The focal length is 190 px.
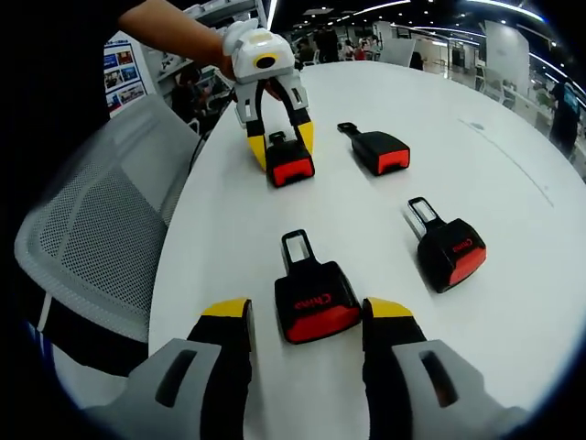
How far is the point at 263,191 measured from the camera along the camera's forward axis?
23.2 centimetres

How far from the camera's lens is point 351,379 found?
88 millimetres

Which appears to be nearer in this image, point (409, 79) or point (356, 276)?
point (356, 276)

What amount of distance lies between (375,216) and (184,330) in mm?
206

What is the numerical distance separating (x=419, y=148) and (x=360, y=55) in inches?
193.37

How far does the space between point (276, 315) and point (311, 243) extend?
6.9cm

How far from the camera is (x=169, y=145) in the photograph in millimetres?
349

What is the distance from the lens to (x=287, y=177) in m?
0.222

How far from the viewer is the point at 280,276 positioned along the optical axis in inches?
6.00

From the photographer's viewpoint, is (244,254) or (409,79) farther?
(409,79)

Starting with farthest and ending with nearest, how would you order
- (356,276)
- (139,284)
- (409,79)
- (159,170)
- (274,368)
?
(409,79) → (159,170) → (139,284) → (356,276) → (274,368)

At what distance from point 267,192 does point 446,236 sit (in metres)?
0.192

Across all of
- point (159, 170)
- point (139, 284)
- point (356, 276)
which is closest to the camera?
point (356, 276)

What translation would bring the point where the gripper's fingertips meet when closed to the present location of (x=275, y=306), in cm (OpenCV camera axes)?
(-2.2, 0.7, 1.0)

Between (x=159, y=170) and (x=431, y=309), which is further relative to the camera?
(x=159, y=170)

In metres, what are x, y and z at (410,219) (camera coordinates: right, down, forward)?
(0.105, 0.003, 0.162)

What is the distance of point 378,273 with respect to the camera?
13.6 cm

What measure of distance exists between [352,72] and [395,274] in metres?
1.033

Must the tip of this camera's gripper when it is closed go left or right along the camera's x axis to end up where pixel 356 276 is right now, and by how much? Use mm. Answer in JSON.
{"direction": "right", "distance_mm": 40}

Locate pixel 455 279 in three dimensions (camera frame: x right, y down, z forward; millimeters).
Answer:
(109, 44, 97)

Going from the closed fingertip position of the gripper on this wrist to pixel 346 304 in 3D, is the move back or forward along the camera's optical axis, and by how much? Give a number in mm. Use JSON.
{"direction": "back", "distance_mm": 24}

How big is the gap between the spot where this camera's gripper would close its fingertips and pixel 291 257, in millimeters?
47

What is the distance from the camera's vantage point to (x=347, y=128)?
0.293m

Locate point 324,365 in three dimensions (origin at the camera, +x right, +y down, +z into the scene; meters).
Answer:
(0.017, 0.098, 0.099)

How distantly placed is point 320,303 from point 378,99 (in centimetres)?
50.8

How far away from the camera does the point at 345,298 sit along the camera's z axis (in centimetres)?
10.3

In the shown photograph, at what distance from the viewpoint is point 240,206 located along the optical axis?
0.222 m
